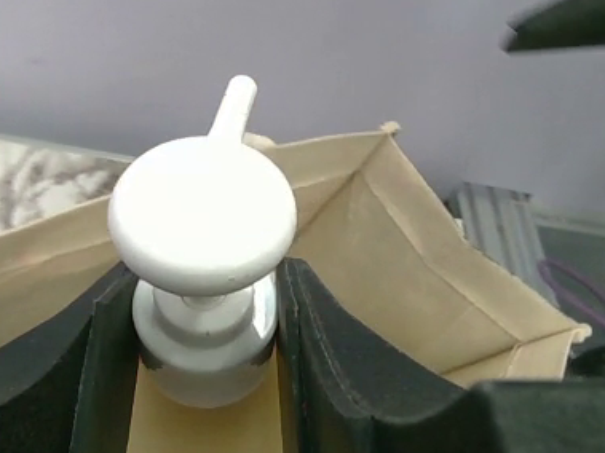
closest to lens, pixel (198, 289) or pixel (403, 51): pixel (198, 289)
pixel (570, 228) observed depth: 30.1 inches
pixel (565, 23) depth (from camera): 6.1 inches
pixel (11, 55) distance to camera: 23.3 inches
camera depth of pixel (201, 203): 4.0 inches
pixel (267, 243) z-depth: 3.9 inches
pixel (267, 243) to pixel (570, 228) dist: 29.1 inches
